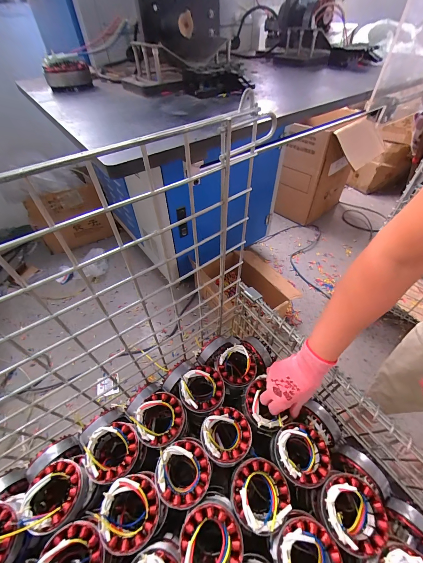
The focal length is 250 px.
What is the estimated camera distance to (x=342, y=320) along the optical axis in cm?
34.7

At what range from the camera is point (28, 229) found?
1.228m

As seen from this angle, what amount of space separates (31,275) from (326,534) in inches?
55.67

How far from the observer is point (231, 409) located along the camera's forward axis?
0.458m

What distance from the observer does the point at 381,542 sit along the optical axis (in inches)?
12.96

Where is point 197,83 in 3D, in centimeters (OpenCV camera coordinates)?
(-2.4, -34.5, 42.8)

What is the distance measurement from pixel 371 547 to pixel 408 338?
38.0 cm

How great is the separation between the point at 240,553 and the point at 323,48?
103.4cm

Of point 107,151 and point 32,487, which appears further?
point 32,487

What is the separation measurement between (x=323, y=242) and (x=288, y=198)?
0.304m

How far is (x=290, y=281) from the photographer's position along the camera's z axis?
117.0 centimetres

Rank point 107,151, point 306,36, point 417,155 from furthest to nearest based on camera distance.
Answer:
1. point 417,155
2. point 306,36
3. point 107,151

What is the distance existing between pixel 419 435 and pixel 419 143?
118.2 centimetres

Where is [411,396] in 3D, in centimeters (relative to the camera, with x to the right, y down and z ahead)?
(45.3, 26.0, 55.9)

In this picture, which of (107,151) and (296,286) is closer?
(107,151)

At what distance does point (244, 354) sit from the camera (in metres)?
0.552

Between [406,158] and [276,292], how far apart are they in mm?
1184

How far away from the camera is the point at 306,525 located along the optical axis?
0.348m

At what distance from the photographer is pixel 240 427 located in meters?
0.438

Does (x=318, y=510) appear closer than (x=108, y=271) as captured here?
Yes

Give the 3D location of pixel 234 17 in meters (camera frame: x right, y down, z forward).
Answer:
(0.070, -0.803, 0.748)

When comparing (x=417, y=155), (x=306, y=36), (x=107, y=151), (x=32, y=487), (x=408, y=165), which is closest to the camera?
(x=107, y=151)

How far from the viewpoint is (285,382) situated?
1.339ft
